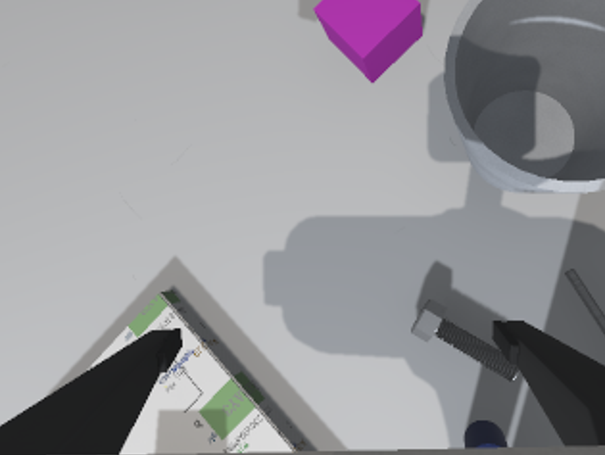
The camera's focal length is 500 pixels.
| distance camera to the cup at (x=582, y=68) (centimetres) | 18.6 |
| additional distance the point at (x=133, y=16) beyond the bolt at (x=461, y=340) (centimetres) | 6.5 |
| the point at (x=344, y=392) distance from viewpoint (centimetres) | 24.2 |
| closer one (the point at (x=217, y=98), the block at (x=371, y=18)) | block at (x=371, y=18) |
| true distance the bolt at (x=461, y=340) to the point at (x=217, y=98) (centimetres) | 17.1 |
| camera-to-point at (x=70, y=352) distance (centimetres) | 28.3 |
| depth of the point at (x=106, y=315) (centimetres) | 27.8 |
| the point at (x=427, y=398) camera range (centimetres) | 23.1 |
